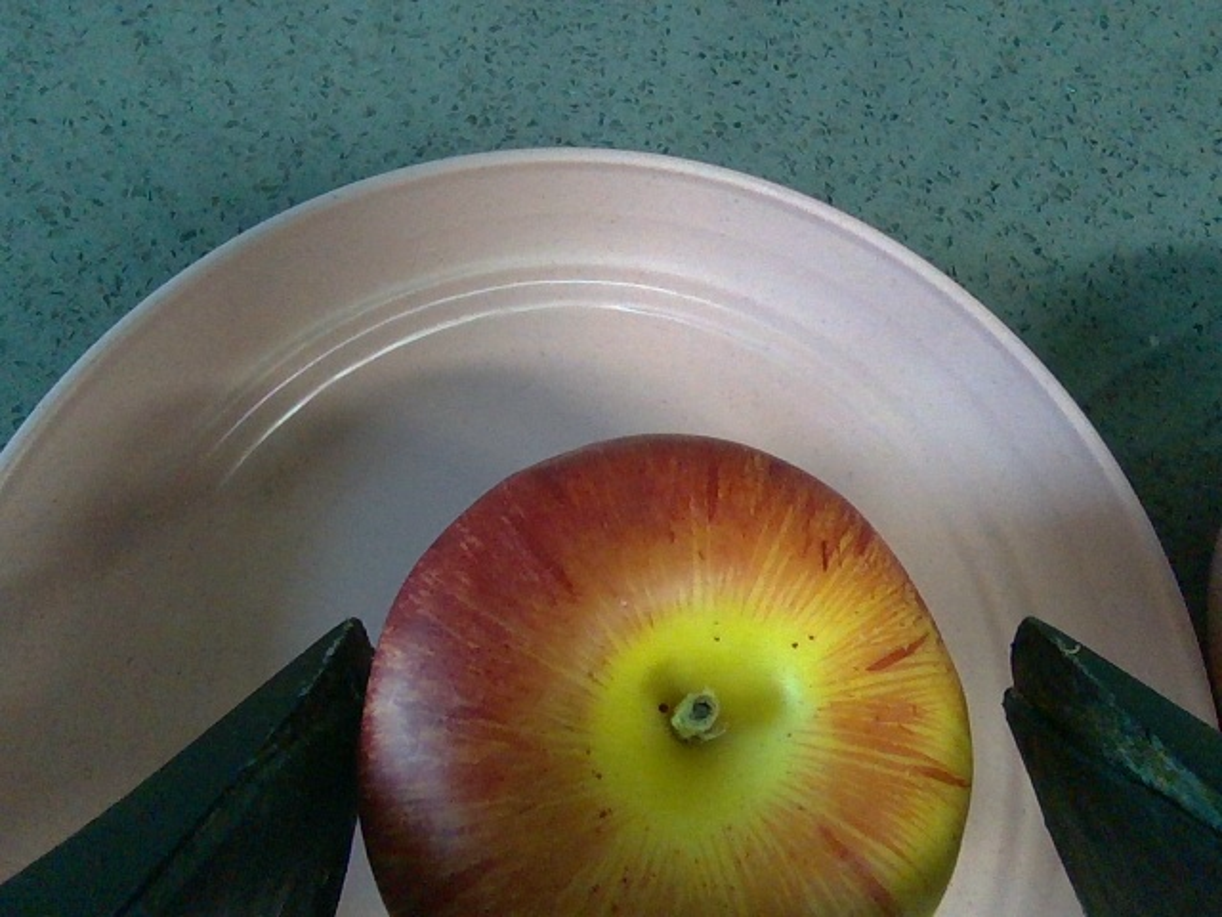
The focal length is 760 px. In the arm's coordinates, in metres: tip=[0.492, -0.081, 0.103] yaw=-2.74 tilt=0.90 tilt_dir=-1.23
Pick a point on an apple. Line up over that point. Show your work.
Apple: at (669, 692)
Going straight down, the gripper lands at: (677, 629)
Gap right in the image ~ -0.004 m
Gap up in the image ~ -0.010 m
Image right, in the arm's axes = (cos(yaw), sin(yaw)) = (cos(-2.74), sin(-2.74)) = (-0.920, -0.391)
Image up, in the arm's axes = (-sin(yaw), cos(yaw)) = (0.391, -0.920)
Move = gap right * image right + gap up * image up = -0.004 * (-0.920, -0.391) + (-0.010) * (0.391, -0.920) = (0.000, 0.011) m
Goal = tip + move = (0.492, -0.081) + (0.000, 0.011) = (0.492, -0.070) m
Distance to move = sqrt(0.000**2 + 0.011**2) = 0.011 m
Lined up before moving (within 0.02 m)? 0.011 < 0.02, so yes
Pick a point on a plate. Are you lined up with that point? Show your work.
Plate: at (231, 486)
Going straight down, the gripper lands at: (677, 629)
Gap right in the image ~ -0.075 m
Gap up in the image ~ 0.030 m
Image right, in the arm's axes = (cos(yaw), sin(yaw)) = (cos(-2.74), sin(-2.74)) = (-0.920, -0.391)
Image up, in the arm's axes = (-sin(yaw), cos(yaw)) = (0.391, -0.920)
Move = gap right * image right + gap up * image up = -0.075 * (-0.920, -0.391) + 0.030 * (0.391, -0.920) = (0.081, 0.002) m
Goal = tip + move = (0.492, -0.081) + (0.081, 0.002) = (0.573, -0.079) m
Distance to move = sqrt(0.081**2 + 0.002**2) = 0.081 m
Lined up (within 0.02 m)? 0.081 >= 0.02, so no
